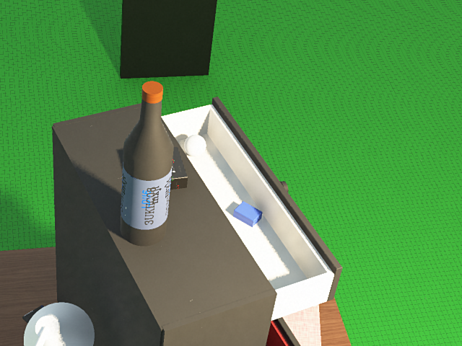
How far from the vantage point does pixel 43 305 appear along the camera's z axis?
2.06 metres

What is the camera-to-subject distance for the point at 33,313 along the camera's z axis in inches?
80.56

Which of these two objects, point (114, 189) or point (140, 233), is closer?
point (140, 233)

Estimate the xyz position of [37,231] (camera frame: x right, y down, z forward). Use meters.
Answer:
(-0.668, 0.203, 3.268)

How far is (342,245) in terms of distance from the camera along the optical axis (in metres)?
3.38

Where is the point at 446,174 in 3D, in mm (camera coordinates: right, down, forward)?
(843, 7, 3709)

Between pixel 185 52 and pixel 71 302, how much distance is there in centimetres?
208.0

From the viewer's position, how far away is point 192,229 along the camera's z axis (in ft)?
5.18

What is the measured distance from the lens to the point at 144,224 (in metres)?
1.51

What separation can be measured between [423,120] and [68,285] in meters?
2.34

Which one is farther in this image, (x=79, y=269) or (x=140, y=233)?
(x=79, y=269)

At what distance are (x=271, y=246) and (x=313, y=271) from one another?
0.354ft

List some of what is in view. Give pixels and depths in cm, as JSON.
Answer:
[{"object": "bottle", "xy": [146, 173], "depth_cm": 142.8}]

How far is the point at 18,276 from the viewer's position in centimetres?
211.5

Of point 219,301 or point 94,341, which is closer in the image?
point 219,301

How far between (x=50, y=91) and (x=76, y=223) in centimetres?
216.1

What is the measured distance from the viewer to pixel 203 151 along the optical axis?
184.0 cm

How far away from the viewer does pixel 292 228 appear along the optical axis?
5.448ft
